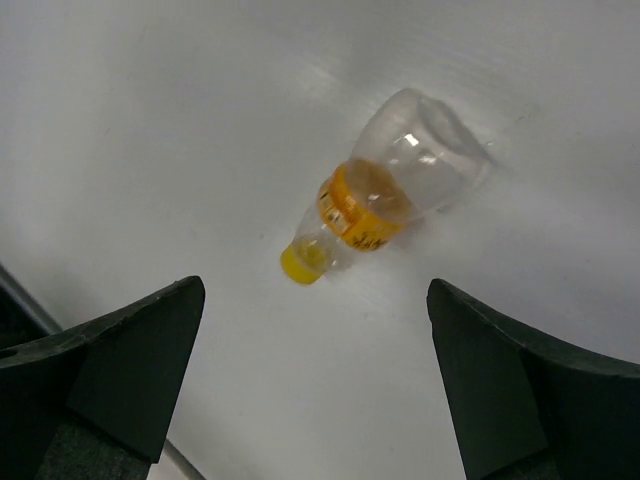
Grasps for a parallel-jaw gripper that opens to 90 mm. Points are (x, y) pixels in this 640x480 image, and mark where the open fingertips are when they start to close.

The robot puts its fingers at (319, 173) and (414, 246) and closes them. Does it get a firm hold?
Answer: Yes

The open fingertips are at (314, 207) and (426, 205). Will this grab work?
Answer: Yes

